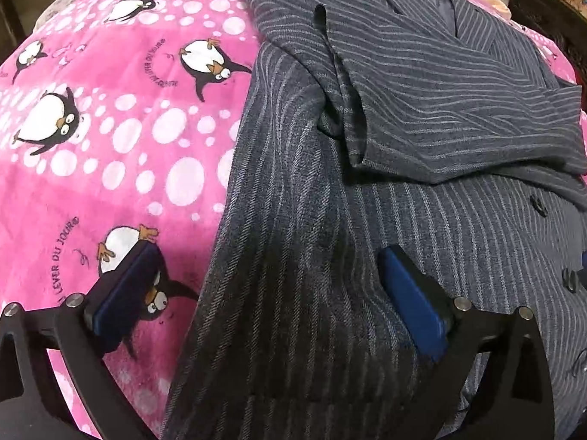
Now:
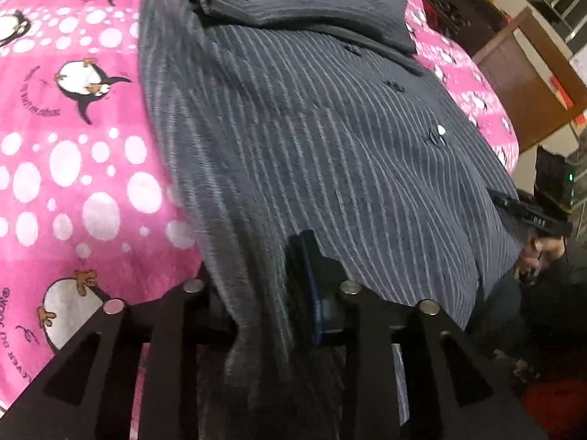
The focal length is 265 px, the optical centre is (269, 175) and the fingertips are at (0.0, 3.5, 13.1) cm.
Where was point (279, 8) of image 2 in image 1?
[468, 140]
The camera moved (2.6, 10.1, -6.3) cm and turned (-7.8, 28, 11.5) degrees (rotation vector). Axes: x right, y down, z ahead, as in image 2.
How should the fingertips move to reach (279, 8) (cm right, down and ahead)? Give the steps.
Same point in image 1: (468, 140)
Lens distortion: too large to triangulate
Depth by eye ≈ 20.4 cm
Right of the camera ≈ 0.9 cm
Down from the camera ≈ -15.0 cm
Offset = (right, down, depth) − fingertips = (0.9, -15.0, 20.4) − (0.0, 3.5, 13.1) = (0.9, -18.5, 7.3) cm
Between the fingers? no
